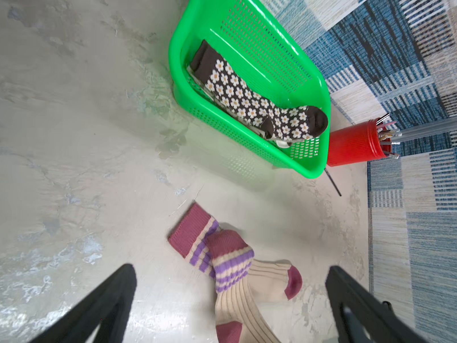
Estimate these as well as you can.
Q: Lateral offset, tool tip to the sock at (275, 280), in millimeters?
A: 81 mm right
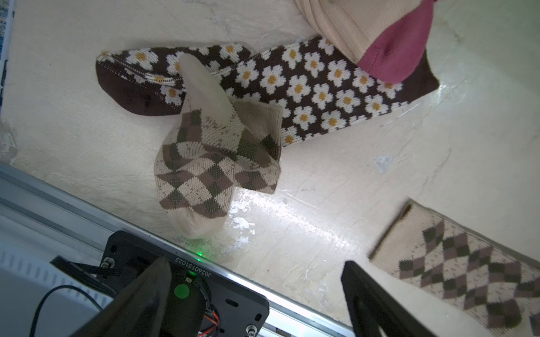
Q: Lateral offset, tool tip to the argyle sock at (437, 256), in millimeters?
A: 185 mm right
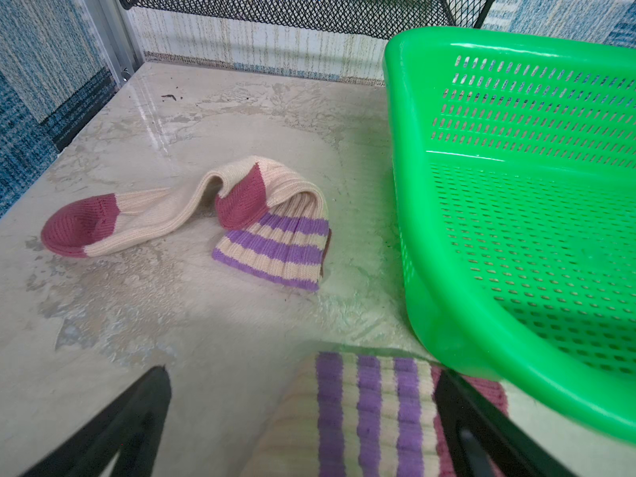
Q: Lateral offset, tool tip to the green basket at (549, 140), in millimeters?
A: 229 mm right
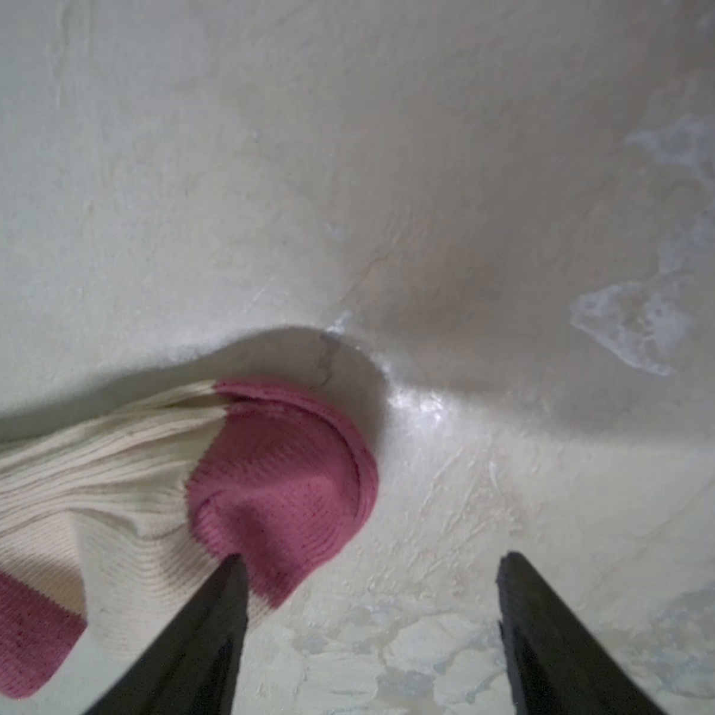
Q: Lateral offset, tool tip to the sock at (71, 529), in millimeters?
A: 106 mm left
